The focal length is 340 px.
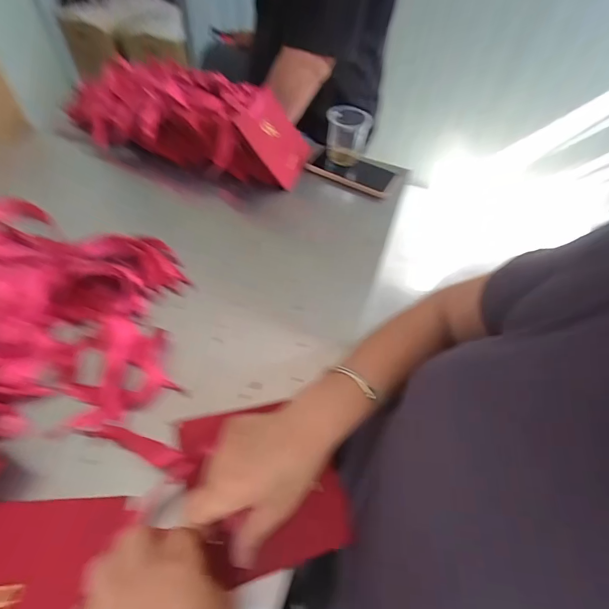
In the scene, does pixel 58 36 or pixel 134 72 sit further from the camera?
pixel 58 36

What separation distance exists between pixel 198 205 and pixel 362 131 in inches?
13.25

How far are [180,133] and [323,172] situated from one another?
0.262 metres

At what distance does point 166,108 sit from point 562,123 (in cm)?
193.7

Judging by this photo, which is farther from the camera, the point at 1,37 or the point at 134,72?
the point at 1,37

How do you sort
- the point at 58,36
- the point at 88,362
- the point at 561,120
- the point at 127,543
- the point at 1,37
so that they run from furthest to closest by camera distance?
the point at 561,120 > the point at 58,36 > the point at 1,37 > the point at 88,362 > the point at 127,543

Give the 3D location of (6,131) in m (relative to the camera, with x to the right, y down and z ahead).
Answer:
(-0.516, -0.300, 0.594)

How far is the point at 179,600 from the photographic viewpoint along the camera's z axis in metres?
0.212

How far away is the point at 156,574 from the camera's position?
22.2 centimetres

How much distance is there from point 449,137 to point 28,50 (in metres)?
1.738

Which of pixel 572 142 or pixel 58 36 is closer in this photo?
pixel 58 36

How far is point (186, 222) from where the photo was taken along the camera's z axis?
672mm

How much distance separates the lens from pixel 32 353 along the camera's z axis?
1.226 feet

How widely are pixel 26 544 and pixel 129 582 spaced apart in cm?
14.6

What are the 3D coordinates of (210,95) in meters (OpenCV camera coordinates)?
(-0.159, -0.354, 0.581)

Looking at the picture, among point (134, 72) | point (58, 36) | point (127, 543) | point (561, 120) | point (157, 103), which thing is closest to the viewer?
point (127, 543)

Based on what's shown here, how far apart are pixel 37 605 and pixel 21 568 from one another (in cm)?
3.2

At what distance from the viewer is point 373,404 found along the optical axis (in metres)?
0.303

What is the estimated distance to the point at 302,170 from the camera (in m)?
0.640

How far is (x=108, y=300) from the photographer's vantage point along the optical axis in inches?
16.87

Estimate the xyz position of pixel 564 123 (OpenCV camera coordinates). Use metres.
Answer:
(1.267, -0.883, 1.672)

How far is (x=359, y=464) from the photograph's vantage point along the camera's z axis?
0.332m

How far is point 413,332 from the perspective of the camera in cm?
32.8
